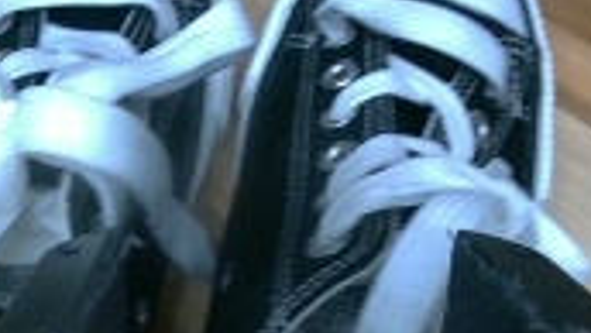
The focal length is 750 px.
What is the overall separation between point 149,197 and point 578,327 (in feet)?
0.259

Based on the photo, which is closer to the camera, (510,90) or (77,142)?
(77,142)

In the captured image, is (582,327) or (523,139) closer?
(582,327)

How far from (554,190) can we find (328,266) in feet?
0.429

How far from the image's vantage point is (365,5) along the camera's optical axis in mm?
209

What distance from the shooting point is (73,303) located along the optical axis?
0.082 meters

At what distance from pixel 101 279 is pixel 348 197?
72 millimetres

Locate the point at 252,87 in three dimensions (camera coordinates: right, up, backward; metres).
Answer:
(-0.013, 0.022, -0.214)

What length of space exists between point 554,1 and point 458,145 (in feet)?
0.404

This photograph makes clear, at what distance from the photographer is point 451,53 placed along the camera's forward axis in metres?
0.204

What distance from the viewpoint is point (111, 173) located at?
0.128 metres

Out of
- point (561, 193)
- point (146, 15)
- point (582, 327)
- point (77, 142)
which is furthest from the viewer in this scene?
point (561, 193)

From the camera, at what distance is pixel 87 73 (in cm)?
15.2

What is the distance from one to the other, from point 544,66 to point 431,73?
44mm

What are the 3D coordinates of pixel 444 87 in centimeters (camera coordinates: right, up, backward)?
(3.7, 1.9, -19.6)

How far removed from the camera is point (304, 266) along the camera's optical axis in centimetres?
15.1

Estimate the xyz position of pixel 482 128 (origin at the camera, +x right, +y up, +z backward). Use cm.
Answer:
(4.7, 0.9, -20.1)

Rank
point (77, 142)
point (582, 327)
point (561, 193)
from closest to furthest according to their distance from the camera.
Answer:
point (582, 327) < point (77, 142) < point (561, 193)

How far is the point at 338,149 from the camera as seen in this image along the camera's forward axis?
177 millimetres

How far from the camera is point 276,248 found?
159 millimetres

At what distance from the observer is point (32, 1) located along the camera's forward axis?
0.198 metres

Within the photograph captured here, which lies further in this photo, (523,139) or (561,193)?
(561,193)

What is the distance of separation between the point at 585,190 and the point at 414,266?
15.4 cm
